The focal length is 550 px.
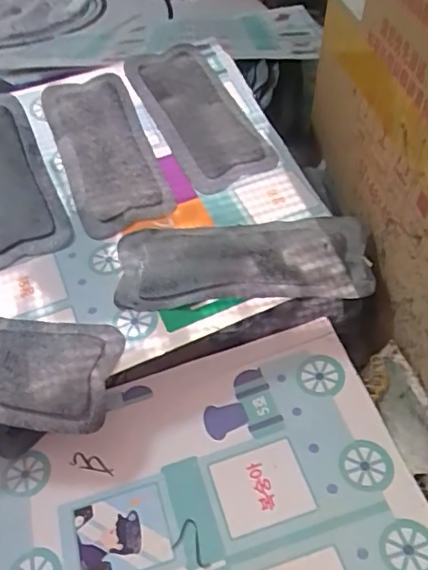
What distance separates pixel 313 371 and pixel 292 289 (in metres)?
0.074

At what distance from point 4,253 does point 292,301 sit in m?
0.279

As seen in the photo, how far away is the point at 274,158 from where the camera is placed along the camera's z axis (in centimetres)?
59.1

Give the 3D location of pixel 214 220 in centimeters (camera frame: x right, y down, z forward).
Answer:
(0.0, -6.4, 55.3)

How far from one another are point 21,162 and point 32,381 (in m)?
0.268

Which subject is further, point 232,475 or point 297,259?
point 297,259

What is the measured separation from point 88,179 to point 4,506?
32.9cm

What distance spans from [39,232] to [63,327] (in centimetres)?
12.3

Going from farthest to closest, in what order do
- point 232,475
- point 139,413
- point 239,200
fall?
point 239,200 → point 139,413 → point 232,475

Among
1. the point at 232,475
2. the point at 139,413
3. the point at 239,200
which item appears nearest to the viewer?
the point at 232,475

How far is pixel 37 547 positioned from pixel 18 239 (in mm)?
287

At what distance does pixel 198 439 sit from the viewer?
453mm

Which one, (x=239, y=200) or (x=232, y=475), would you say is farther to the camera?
(x=239, y=200)

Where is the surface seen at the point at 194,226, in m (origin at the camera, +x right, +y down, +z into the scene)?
(-0.019, -0.057, 0.544)

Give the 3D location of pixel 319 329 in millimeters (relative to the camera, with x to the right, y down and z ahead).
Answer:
(97, 41, 506)

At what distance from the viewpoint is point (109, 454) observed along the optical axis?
447 millimetres

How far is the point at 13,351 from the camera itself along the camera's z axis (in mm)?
460

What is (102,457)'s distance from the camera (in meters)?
0.447

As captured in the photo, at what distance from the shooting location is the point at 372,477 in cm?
41.6

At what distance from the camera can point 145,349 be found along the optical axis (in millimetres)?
459

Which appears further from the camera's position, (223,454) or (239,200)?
(239,200)

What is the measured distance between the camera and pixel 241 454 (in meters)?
0.437

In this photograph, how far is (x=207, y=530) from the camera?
39.9 centimetres
